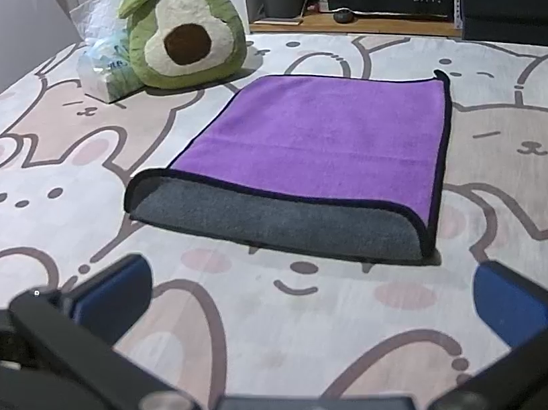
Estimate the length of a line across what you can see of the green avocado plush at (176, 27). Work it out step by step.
Physical size ≈ 16.9 cm
Edges: (128, 39), (237, 13)
Size in the image = sqrt((237 - 128)^2 + (39 - 13)^2) = 112 px
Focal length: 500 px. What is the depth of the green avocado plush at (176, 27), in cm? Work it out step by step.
Distance = focal length * physical size / size in the image = 500 * 16.9 / 112 = 75.4 cm
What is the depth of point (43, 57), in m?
1.268
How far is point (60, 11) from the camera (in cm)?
130.3
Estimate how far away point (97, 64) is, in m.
0.694
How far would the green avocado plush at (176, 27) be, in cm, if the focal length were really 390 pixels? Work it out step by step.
Distance = focal length * physical size / size in the image = 390 * 16.9 / 112 = 58.8 cm
